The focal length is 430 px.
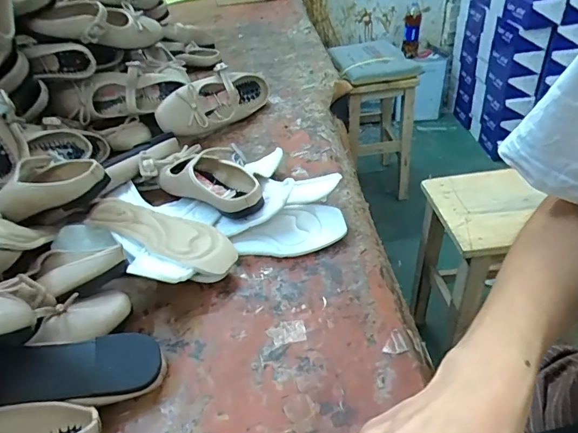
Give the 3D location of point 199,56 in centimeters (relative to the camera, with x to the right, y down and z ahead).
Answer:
(-22.3, -39.8, 107.2)

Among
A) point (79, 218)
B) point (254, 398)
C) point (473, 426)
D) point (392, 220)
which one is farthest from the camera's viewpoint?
point (392, 220)

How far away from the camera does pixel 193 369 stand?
1.386ft

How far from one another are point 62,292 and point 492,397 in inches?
15.53

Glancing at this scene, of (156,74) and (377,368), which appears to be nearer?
(377,368)

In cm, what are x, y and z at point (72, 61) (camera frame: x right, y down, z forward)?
(-37.0, -26.5, 73.7)

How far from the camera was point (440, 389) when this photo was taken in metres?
0.259

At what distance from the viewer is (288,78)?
95.3cm

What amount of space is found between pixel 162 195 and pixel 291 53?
0.607m

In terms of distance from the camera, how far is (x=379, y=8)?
211.0 centimetres

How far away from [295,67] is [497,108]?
1.213 m

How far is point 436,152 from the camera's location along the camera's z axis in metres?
2.001

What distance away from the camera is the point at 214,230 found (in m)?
0.534

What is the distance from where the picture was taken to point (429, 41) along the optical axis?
2138 millimetres

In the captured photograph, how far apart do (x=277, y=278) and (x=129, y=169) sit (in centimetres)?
29.2

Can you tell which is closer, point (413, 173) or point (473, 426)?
point (473, 426)

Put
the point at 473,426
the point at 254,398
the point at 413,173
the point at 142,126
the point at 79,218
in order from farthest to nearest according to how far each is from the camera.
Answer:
1. the point at 413,173
2. the point at 142,126
3. the point at 79,218
4. the point at 254,398
5. the point at 473,426

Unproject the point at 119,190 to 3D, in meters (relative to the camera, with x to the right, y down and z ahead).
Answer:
(-0.244, -0.037, 0.623)

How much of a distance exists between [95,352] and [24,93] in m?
0.570

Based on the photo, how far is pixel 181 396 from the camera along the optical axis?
0.400m

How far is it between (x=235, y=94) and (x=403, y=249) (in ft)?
3.113

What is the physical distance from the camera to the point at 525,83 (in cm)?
169.4

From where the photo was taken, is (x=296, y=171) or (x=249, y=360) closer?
(x=249, y=360)
